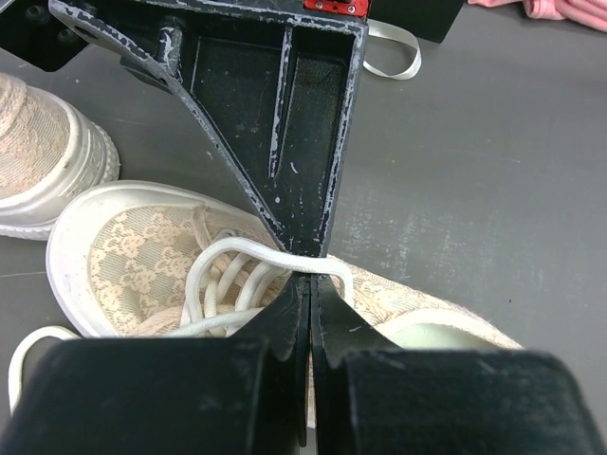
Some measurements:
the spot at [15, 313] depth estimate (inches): 8.1
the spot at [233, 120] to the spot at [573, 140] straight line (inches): 10.2
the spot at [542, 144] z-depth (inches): 10.4
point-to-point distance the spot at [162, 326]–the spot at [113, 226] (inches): 2.1
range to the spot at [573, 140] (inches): 10.5
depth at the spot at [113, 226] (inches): 6.8
